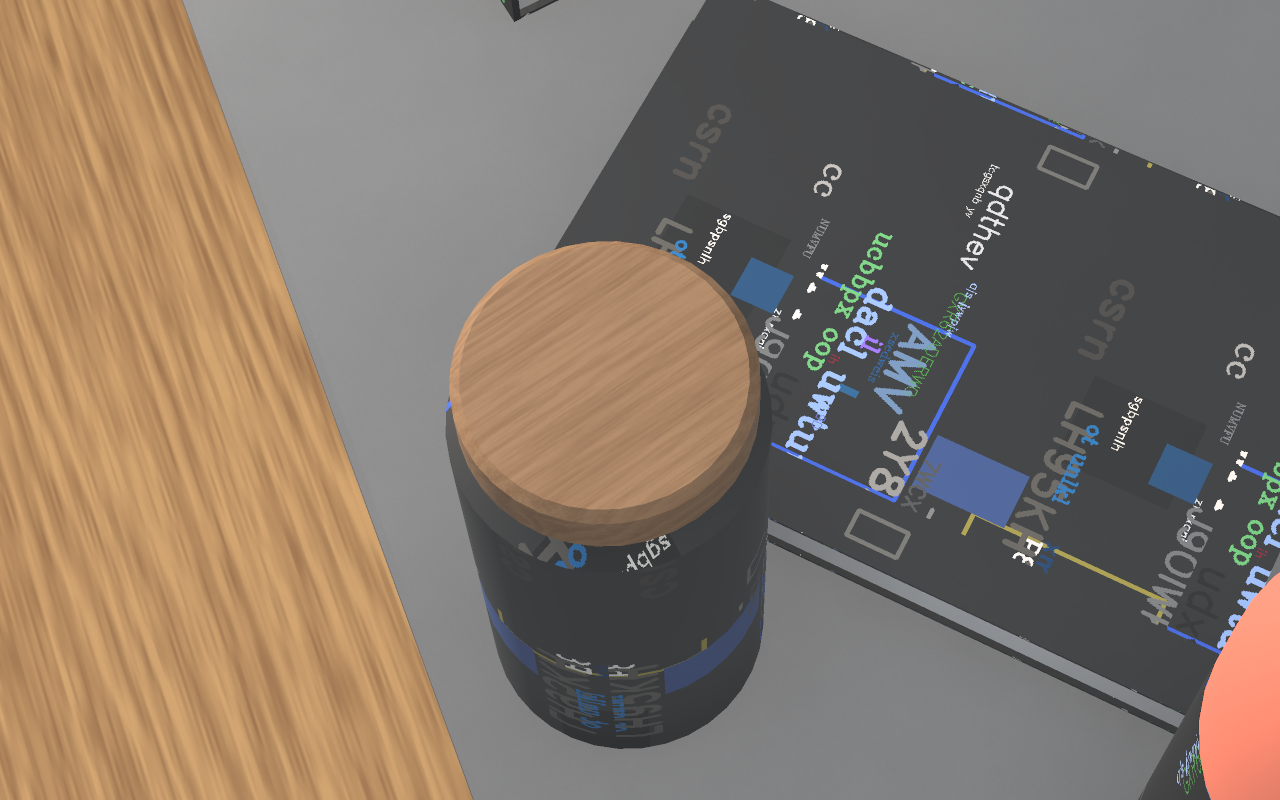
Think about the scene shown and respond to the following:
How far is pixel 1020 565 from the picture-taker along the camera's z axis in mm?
577

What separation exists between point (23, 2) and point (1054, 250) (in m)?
1.321

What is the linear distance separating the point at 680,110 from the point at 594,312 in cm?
17.1

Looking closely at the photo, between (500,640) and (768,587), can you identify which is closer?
(500,640)

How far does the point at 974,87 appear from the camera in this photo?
63.1 cm

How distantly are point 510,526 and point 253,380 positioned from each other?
121.8cm

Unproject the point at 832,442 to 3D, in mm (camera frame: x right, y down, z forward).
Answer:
(45, 10, 591)

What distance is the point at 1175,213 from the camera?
613 millimetres

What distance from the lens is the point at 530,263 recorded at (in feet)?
1.554

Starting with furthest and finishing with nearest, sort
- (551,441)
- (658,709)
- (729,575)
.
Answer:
(658,709), (729,575), (551,441)

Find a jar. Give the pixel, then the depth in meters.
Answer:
[615,488], 0.454 meters

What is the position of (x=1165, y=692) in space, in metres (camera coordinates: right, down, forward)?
(0.117, 0.065, 0.564)

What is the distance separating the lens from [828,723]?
1.901 ft

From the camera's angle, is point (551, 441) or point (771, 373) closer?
point (551, 441)

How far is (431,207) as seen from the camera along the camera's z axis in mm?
637

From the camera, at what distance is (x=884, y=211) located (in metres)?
0.616

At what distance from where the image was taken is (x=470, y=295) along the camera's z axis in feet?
2.057

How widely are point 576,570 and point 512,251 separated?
0.177 meters
